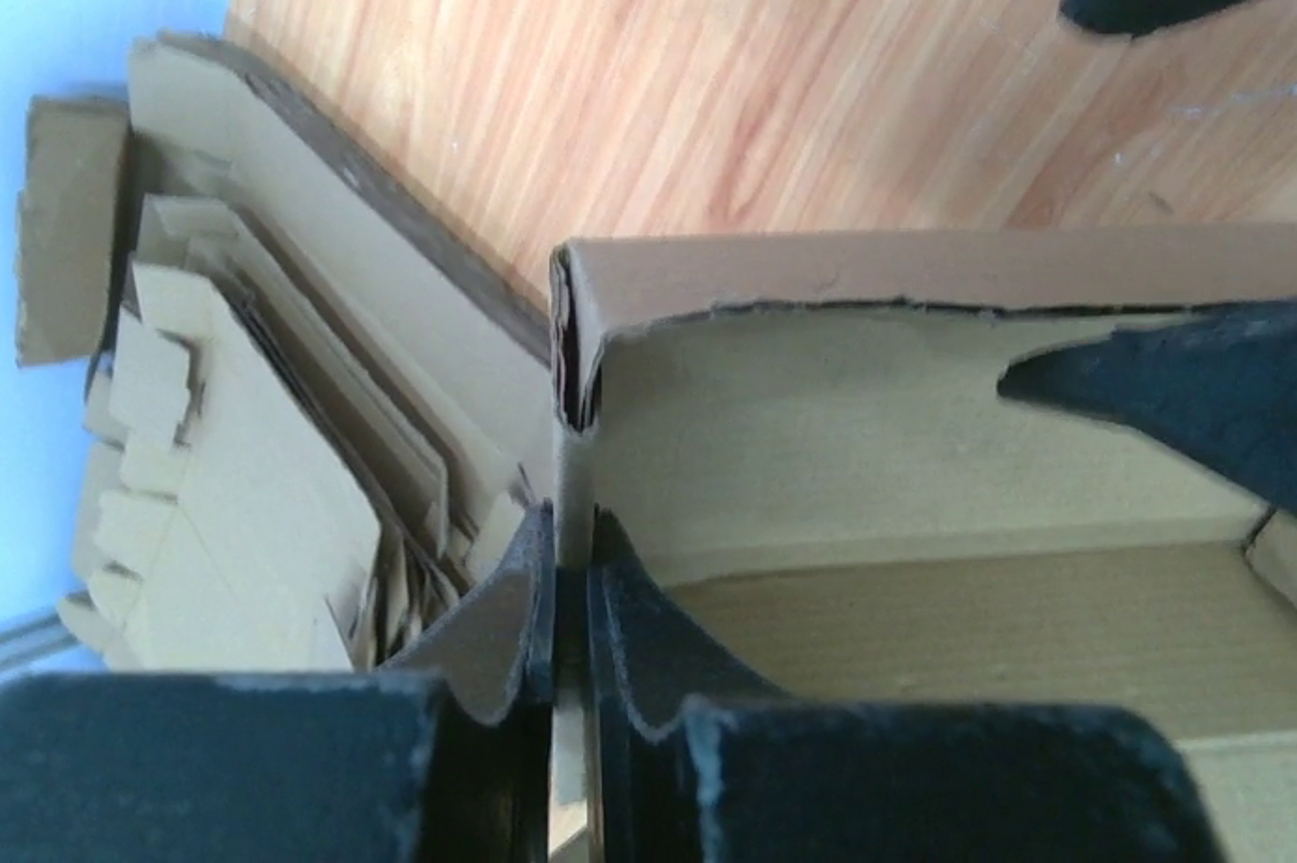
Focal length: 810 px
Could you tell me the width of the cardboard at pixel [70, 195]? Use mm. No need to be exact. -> 56 mm
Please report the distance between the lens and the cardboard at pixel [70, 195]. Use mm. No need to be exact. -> 452 mm
